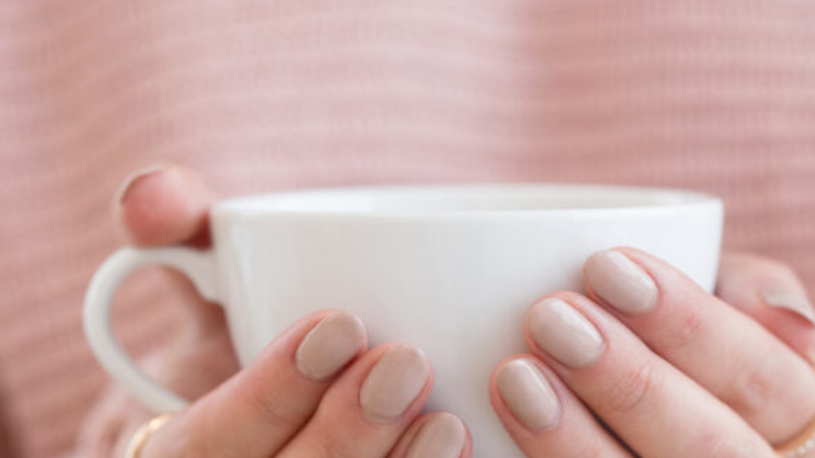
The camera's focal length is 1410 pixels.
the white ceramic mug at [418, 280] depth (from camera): 10.0 in
